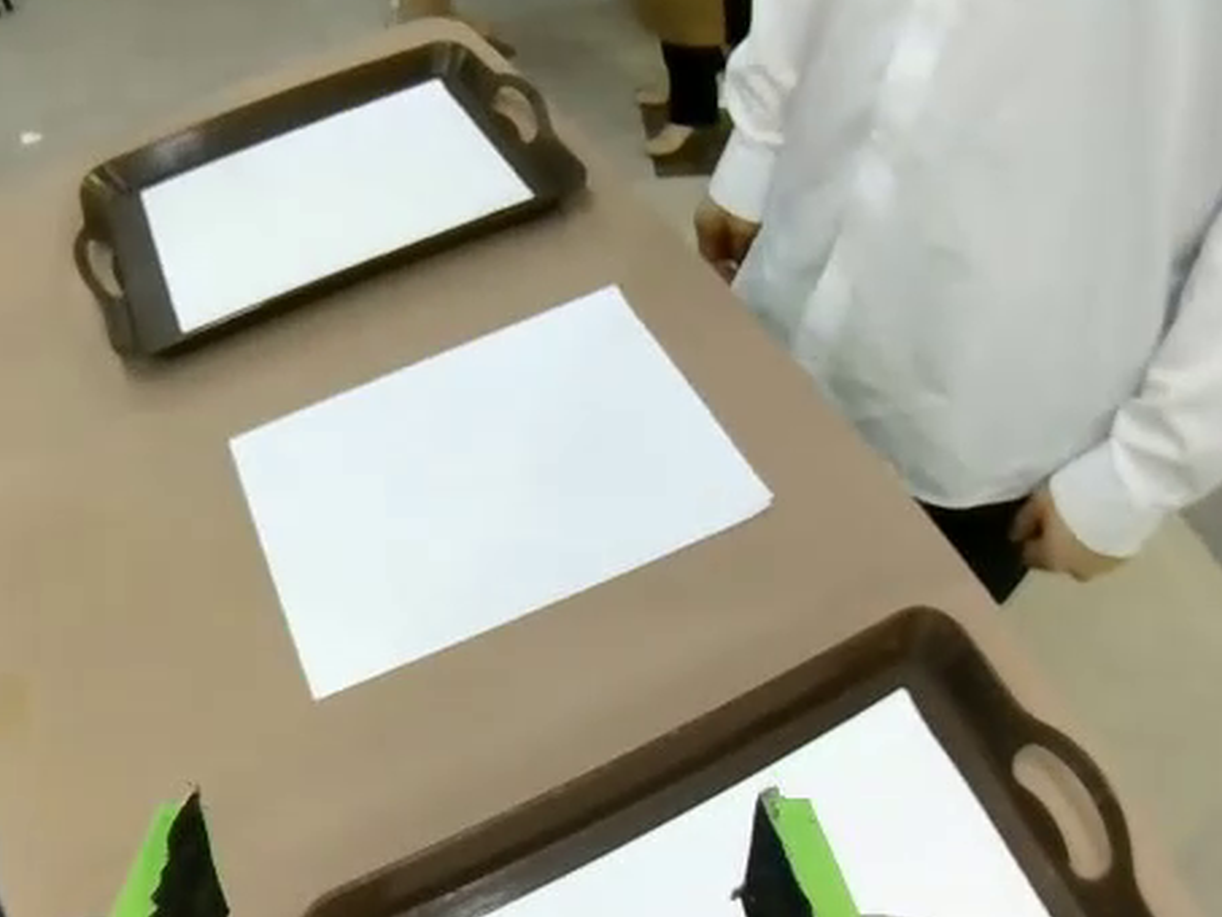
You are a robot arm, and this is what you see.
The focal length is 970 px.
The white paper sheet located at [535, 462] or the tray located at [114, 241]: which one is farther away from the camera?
the tray

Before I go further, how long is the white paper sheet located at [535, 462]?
roughly 29.5 cm

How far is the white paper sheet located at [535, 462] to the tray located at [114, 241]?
roughly 44.7 cm

